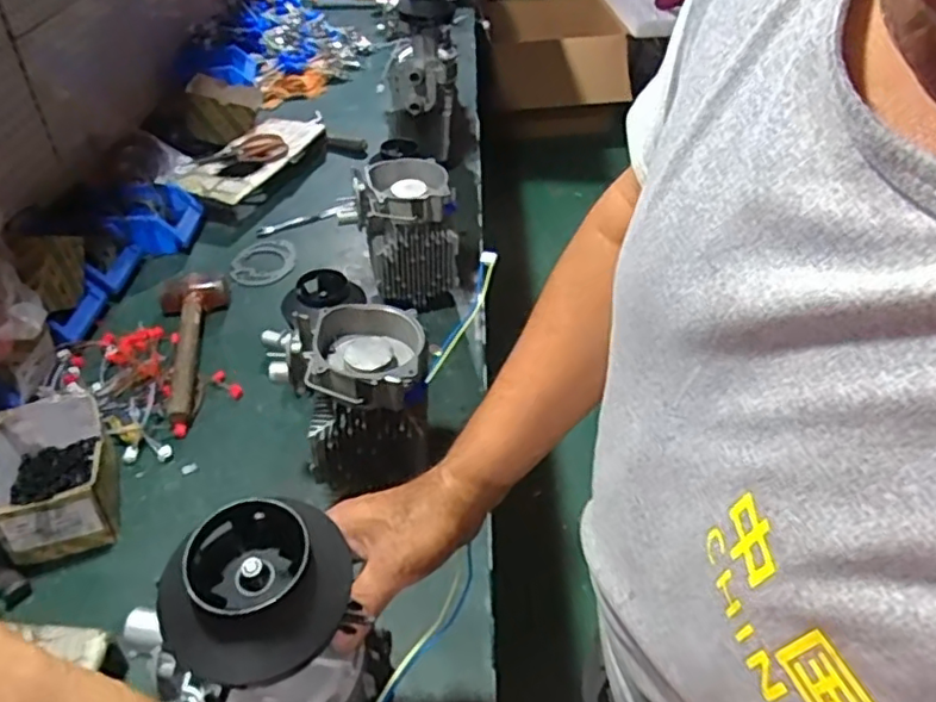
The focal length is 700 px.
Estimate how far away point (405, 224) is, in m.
0.964
